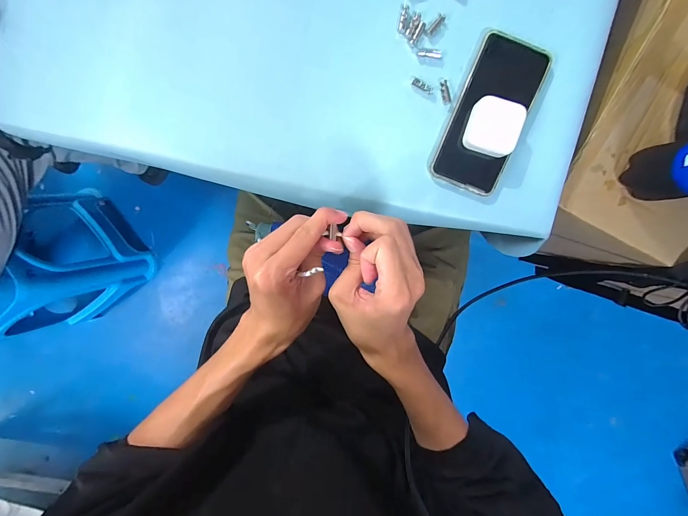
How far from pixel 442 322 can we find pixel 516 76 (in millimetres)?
330

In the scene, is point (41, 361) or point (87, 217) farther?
point (41, 361)

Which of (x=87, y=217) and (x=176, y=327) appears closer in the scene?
(x=87, y=217)

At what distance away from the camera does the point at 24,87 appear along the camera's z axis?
1.233ft

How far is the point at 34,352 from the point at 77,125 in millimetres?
1343

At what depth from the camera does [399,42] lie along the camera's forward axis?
1.184 ft

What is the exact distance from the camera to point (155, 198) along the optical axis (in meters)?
1.14

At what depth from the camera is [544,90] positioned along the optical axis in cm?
36.4

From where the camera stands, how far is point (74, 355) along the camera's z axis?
130.4 centimetres

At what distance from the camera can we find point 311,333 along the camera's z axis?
17.40 inches

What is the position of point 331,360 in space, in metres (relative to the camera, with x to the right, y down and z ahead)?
(-0.016, 0.136, 0.427)

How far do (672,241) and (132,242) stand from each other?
1.37 metres

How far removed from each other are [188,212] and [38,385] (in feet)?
3.16

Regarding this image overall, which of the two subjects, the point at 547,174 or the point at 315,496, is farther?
the point at 547,174

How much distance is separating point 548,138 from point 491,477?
1.260 feet

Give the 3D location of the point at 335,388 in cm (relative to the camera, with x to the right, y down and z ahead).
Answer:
(-1.1, 16.9, 41.8)

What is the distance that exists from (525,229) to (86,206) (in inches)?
47.85

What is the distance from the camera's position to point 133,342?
1305 mm

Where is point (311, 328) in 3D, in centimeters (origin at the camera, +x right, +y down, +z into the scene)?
(-4.5, 9.7, 44.3)

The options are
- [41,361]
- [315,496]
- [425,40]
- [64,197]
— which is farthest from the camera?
[41,361]

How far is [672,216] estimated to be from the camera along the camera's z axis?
1.410ft

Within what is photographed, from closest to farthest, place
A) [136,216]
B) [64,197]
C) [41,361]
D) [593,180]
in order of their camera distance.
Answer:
[593,180] < [64,197] < [136,216] < [41,361]

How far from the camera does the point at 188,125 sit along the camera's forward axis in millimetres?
399
